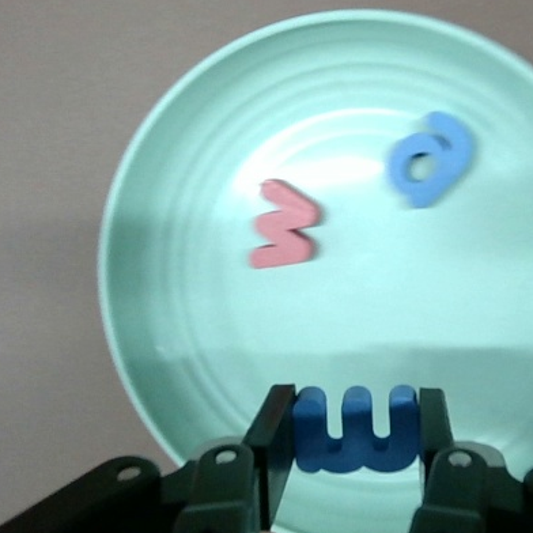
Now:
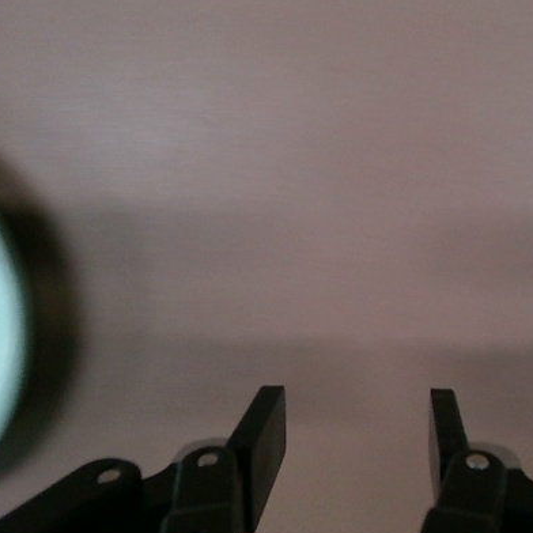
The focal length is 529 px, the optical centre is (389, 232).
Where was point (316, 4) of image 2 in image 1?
out of view
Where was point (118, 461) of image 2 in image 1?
on the gripper
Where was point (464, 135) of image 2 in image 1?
out of view
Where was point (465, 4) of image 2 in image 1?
out of view
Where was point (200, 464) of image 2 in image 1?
on the gripper
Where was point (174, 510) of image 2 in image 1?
on the gripper
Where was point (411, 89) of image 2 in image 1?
out of view
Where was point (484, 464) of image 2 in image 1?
on the gripper
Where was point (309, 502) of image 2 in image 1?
out of view
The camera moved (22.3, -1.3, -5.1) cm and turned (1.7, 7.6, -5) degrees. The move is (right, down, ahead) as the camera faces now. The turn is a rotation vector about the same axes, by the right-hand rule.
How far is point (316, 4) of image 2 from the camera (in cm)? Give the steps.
In image 1: out of view, so can't triangulate
Estimated depth ≈ 23.8 cm
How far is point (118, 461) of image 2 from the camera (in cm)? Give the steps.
In image 1: it moves with the camera, so can't triangulate
Estimated depth ≈ 11.2 cm
